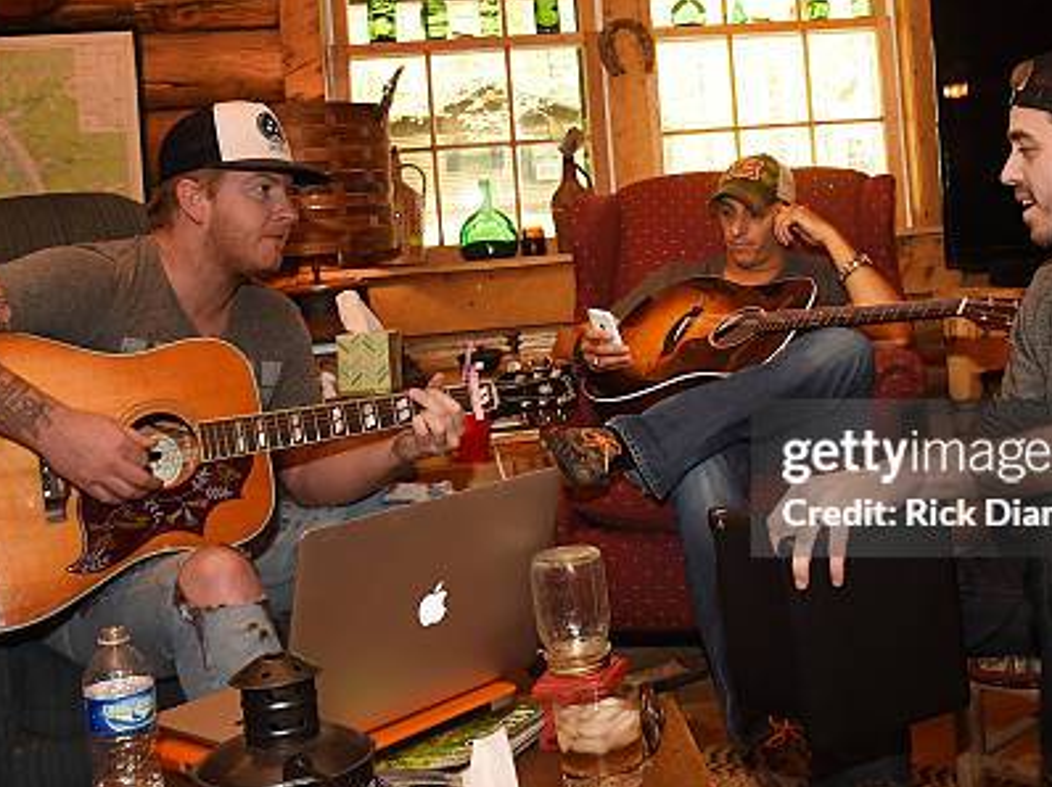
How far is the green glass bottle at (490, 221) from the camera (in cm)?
457.0
